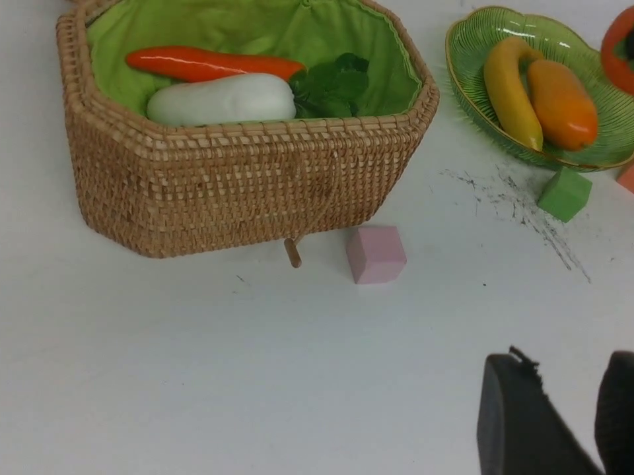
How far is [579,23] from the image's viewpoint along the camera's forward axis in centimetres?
88.3

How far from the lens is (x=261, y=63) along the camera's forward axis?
1.655 feet

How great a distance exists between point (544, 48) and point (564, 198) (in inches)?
9.46

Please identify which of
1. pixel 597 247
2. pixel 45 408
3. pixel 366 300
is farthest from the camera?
pixel 597 247

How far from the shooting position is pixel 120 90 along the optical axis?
1.573ft

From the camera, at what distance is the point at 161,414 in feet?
1.310

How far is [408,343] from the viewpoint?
0.484 metres

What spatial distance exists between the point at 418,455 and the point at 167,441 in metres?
0.177

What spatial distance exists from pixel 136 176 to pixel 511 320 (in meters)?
0.343

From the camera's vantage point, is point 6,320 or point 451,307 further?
point 451,307

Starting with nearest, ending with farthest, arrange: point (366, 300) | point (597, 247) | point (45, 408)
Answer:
1. point (45, 408)
2. point (366, 300)
3. point (597, 247)

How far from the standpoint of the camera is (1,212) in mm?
454

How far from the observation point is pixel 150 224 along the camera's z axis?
0.422 m

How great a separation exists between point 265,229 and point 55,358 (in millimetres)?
176

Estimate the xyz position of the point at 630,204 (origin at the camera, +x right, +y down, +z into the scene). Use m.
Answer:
(0.355, -0.037, 0.671)

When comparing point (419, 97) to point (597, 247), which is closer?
point (419, 97)

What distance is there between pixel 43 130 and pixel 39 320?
0.177 meters

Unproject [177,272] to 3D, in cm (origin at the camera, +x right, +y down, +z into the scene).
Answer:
(-10.7, 2.7, 46.3)

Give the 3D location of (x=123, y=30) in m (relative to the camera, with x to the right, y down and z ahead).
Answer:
(-0.143, -0.153, 0.448)

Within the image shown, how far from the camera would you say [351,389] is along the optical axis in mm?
447

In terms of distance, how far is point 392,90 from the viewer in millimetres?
502

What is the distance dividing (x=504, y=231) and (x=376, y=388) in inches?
9.17
